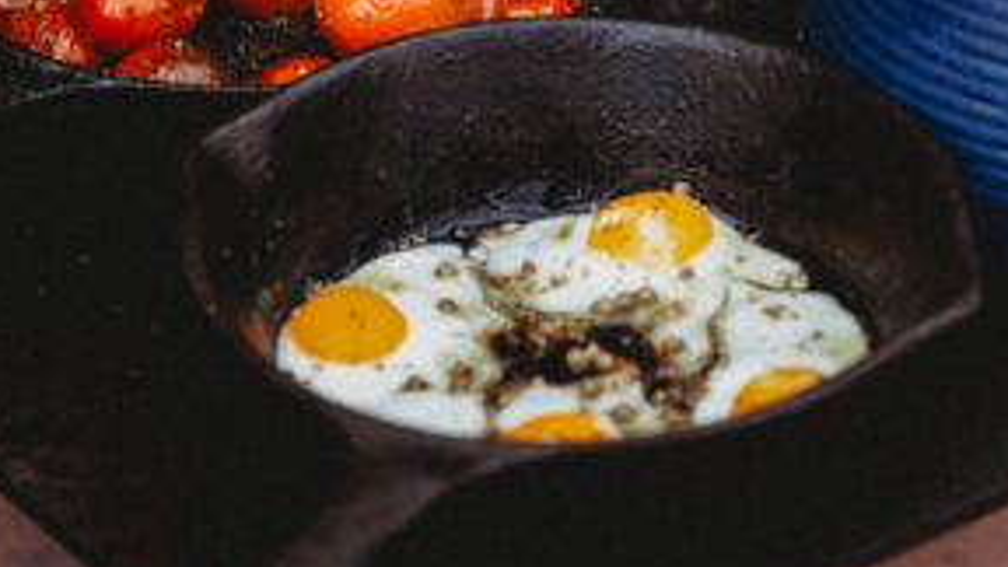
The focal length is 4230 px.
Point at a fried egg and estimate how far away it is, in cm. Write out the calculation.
Position in the image: (572, 330)
Edges: (278, 344), (852, 316)
Size in the image = sqrt((852 - 278)^2 + (344 - 316)^2) = 575 px
Physical size ≈ 13.0 cm
Depth = focal length * physical size / size in the image = 4230 * 13.0 / 575 = 95.6 cm
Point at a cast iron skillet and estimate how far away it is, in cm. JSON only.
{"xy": [474, 176], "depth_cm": 101.1}
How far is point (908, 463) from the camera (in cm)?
95.8
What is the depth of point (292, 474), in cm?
95.4
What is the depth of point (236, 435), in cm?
96.7
